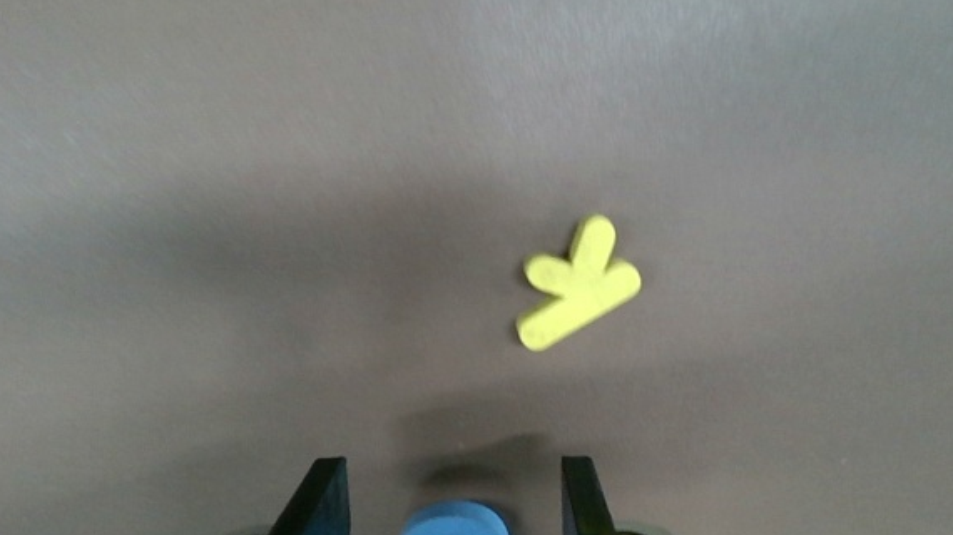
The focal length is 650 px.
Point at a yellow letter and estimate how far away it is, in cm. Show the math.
Location: (575, 286)
Opposite edges: (550, 254), (589, 322)
Size in the image = √((589 − 550)² + (322 − 254)²) = 78 px
Real size ≈ 2.0 cm
Depth = focal length × real size ÷ size in the image = 650 × 2.0 ÷ 78 = 16.7 cm
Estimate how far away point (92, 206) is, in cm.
16.2
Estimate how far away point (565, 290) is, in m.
0.160
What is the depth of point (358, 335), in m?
0.169
